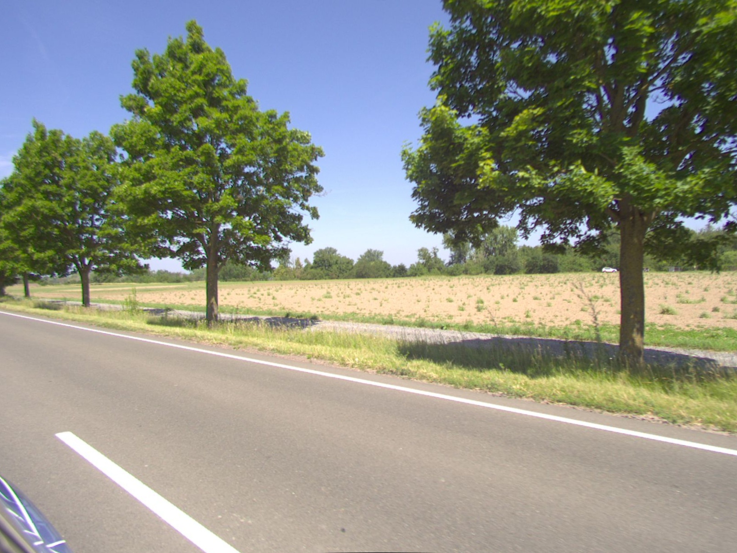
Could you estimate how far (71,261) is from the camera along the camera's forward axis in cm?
2833

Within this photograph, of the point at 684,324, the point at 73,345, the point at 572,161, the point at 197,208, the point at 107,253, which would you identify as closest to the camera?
the point at 572,161

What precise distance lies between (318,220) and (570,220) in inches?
464

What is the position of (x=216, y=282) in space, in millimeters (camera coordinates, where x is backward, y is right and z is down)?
(-18452, -6011, 225)

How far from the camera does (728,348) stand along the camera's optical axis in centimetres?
1253

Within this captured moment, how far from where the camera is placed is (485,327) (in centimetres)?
1788

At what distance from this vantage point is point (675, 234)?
7.21 metres

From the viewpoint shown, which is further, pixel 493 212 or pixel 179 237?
pixel 179 237

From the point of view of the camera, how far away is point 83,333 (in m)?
14.4

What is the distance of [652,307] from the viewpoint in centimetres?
2693

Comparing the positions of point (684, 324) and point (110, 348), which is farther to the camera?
point (684, 324)

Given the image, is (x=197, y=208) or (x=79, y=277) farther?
(x=79, y=277)

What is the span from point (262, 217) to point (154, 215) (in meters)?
4.67

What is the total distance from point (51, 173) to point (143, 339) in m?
20.3

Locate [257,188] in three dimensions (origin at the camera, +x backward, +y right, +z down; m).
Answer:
(-20.66, -4.95, -3.81)

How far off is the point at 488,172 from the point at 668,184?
2.11m

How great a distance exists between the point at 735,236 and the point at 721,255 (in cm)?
128

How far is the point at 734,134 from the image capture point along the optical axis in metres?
5.87

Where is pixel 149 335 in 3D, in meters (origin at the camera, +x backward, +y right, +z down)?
(-14.02, -6.56, 1.71)

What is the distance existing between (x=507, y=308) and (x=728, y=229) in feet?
66.1

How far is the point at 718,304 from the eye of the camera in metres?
26.9

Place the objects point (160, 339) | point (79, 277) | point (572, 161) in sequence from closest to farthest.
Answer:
1. point (572, 161)
2. point (160, 339)
3. point (79, 277)

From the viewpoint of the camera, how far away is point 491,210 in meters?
9.54
